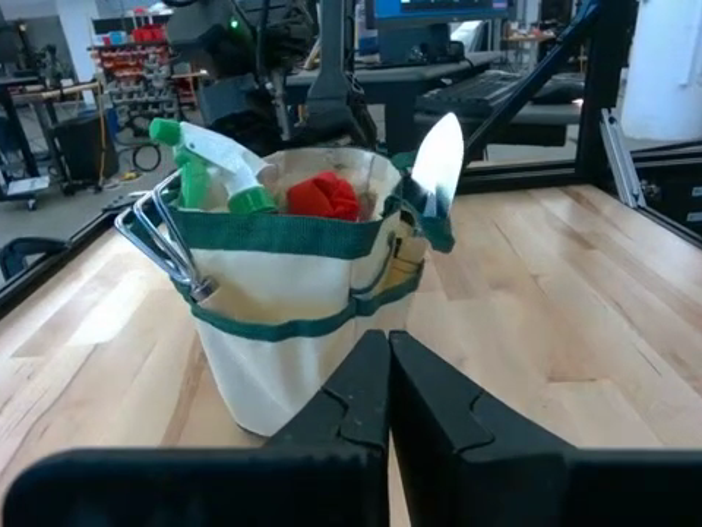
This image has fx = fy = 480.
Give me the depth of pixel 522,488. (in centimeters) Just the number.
4.3
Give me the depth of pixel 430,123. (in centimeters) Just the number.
100.0
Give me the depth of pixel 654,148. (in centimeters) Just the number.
78.0
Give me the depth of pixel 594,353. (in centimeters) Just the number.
36.1
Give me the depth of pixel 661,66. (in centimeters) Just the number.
379.2
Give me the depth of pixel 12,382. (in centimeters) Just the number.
38.2
